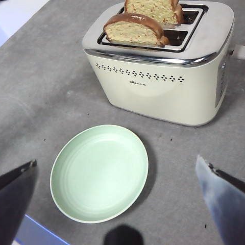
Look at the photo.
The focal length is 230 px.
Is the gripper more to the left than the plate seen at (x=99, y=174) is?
No.
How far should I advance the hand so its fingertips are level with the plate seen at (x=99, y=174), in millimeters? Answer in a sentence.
Moving straight along its axis, the tool tip reaches the level of the plate seen at (x=99, y=174) after 274 millimeters.
